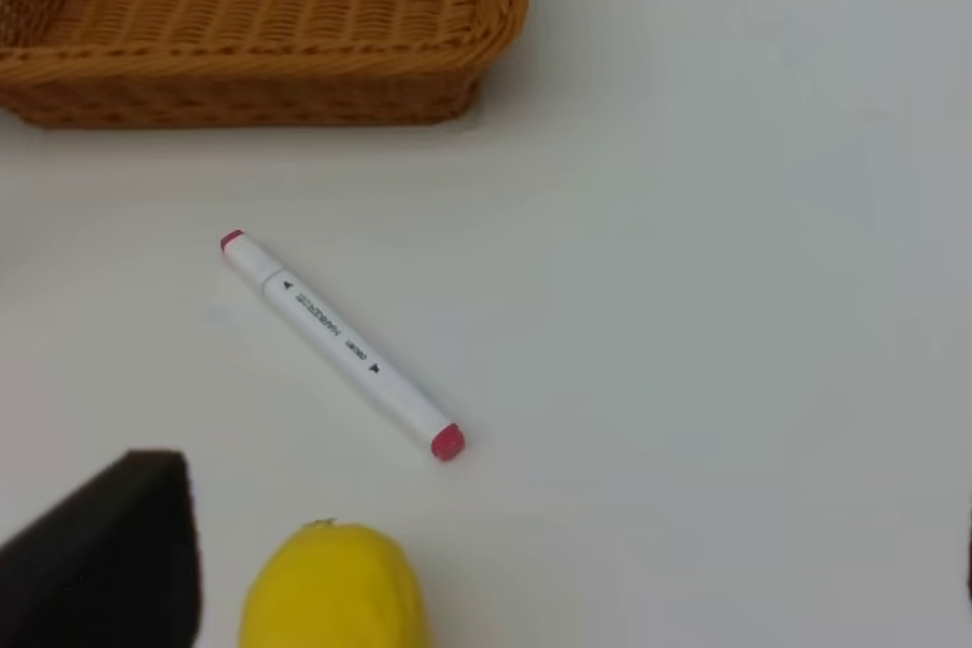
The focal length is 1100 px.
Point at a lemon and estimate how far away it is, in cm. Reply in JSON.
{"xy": [334, 590], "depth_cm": 33.6}
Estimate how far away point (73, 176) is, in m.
0.529
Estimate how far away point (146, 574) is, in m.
0.106
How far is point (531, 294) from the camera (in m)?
0.469
